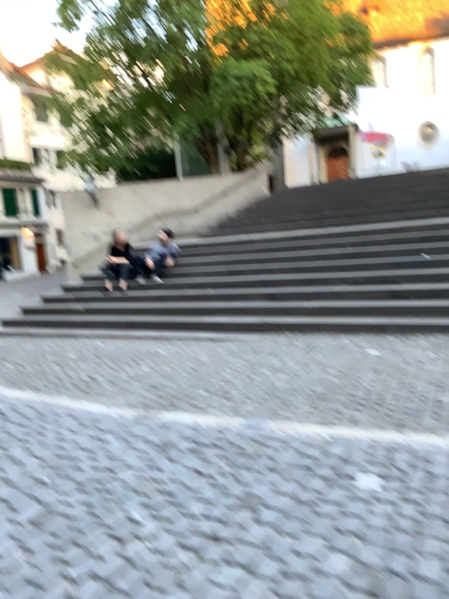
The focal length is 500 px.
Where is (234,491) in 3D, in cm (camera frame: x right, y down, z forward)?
(5, 103, 258)

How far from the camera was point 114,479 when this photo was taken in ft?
9.32

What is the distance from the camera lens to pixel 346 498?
2.46m

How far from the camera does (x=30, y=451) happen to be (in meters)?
3.44

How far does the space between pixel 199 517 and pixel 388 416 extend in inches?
71.2

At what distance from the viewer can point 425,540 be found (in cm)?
209

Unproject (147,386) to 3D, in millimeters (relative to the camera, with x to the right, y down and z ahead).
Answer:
(-692, 846, 4523)

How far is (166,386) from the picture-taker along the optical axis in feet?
14.8

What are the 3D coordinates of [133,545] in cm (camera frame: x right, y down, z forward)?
(-40, 113, 222)

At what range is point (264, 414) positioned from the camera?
375 centimetres

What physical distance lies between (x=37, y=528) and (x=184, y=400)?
1.83 m

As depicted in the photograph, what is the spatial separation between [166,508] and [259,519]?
0.48 m

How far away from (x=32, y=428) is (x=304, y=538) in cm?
252

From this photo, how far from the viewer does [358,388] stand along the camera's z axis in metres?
4.25

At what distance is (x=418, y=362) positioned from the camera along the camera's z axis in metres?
4.52

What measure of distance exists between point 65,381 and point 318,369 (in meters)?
2.43

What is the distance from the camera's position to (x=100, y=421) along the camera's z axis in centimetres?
381
